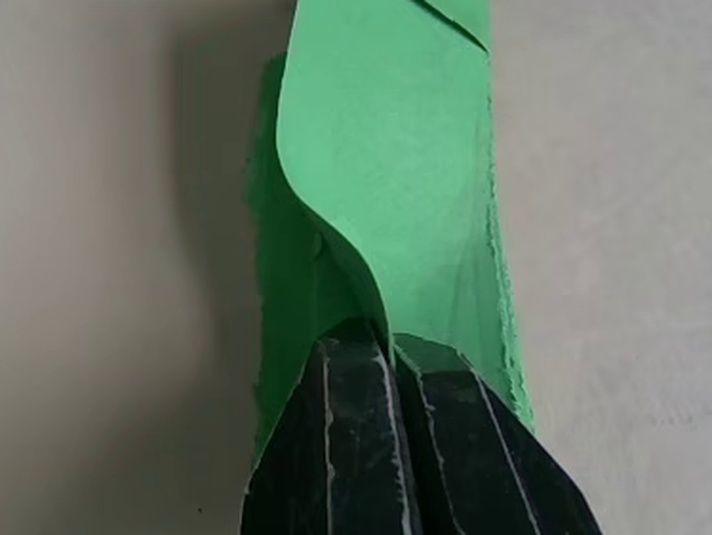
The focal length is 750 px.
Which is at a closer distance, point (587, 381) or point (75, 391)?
point (75, 391)

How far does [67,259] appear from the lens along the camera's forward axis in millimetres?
105

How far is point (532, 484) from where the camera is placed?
6.7cm

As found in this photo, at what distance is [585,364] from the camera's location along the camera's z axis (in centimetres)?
11.9

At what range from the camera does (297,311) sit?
107mm

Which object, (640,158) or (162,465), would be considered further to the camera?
(640,158)

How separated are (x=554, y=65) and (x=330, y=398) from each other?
10.6 centimetres

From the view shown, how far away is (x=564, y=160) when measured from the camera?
0.14 meters

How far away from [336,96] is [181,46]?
0.102ft

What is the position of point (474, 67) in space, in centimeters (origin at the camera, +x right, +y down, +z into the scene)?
(2.1, -3.5, 13.1)

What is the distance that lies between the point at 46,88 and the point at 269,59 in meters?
0.04

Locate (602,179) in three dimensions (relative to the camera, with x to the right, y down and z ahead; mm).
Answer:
(46, -16, 141)

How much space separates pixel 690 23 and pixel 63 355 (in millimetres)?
156

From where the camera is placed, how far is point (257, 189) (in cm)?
11.8

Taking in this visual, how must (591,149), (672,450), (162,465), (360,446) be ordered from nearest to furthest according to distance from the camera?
(360,446) < (162,465) < (672,450) < (591,149)

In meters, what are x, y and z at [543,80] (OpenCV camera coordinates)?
(0.038, -0.038, 0.152)

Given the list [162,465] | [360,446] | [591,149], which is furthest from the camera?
[591,149]

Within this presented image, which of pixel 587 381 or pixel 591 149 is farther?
pixel 591 149

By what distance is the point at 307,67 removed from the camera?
0.12 m

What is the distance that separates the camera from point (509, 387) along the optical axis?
0.11 m

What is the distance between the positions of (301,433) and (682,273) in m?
0.09

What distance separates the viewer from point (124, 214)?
111mm

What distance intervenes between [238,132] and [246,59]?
0.057ft
